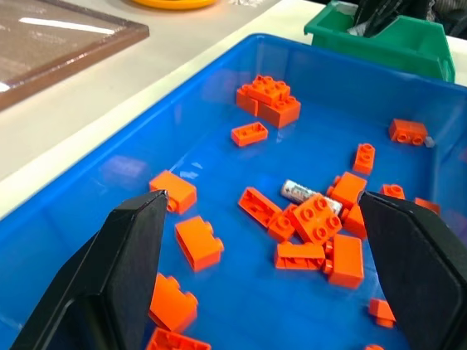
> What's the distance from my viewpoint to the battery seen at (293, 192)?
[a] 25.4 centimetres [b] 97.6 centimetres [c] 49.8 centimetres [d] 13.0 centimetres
[a] 25.4 centimetres
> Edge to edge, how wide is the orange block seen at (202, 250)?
2.1 centimetres
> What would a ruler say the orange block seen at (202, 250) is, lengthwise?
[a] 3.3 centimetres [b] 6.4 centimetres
[a] 3.3 centimetres
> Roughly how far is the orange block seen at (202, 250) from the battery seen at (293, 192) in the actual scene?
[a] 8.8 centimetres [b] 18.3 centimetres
[a] 8.8 centimetres
